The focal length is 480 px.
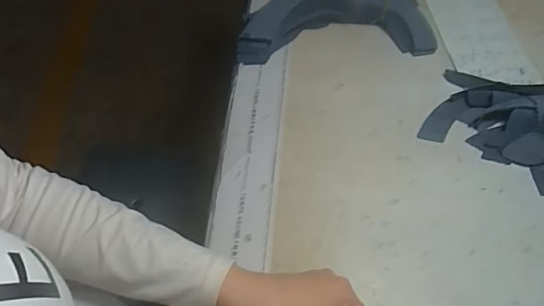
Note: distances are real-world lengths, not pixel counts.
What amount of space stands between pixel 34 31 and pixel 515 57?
2.016 metres

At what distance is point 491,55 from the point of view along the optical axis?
0.595 metres

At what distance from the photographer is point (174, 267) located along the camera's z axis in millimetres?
347

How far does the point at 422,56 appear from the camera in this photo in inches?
23.35

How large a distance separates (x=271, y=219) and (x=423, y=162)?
0.591 feet

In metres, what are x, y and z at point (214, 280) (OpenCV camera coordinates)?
(-0.042, 0.091, 0.341)

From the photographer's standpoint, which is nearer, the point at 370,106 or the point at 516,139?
the point at 516,139

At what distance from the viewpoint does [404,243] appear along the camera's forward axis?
0.488 meters

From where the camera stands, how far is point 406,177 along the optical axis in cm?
52.2

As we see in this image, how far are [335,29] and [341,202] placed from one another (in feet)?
0.780

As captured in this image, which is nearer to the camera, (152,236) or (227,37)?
(152,236)

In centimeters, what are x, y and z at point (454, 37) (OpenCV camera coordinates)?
(22.8, -14.5, 60.5)

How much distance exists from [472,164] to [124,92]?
185.8 cm

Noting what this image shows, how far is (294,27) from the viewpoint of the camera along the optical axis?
0.594 meters

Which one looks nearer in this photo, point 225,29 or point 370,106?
point 370,106

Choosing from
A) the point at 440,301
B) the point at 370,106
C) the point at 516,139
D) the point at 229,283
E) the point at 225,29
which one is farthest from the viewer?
the point at 225,29

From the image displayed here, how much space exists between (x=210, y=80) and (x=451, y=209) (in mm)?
1778

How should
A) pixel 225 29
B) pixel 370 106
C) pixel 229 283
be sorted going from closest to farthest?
pixel 229 283
pixel 370 106
pixel 225 29

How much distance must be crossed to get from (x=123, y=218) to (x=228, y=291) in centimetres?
10.0

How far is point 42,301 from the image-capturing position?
7.74 inches

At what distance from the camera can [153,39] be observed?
2.134m

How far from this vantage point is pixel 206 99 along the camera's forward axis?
219.0 cm

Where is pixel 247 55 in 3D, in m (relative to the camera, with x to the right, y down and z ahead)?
(-0.030, -0.121, 0.592)
